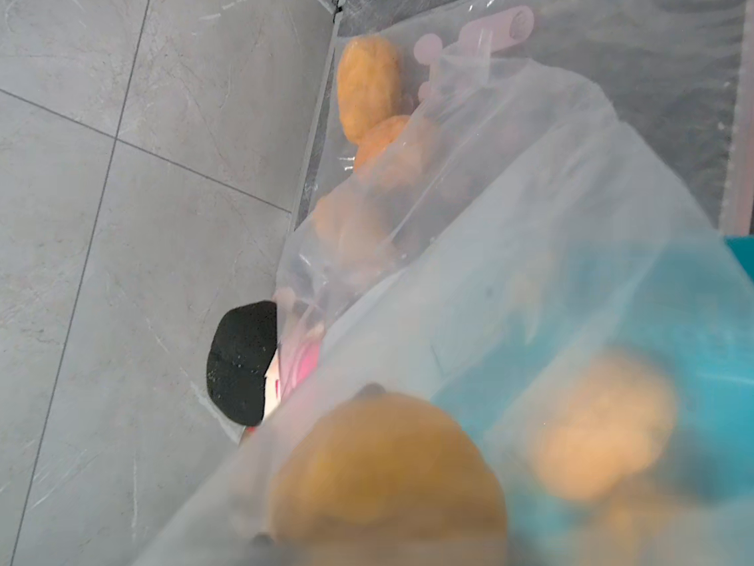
Hey, how wide's the smooth brown potato seen at 368,79 (inches)? Digits only.
=> 2.3
What's the camera depth reading for the smooth brown potato seen at 368,79 (inches)? Digits only.
=> 15.6
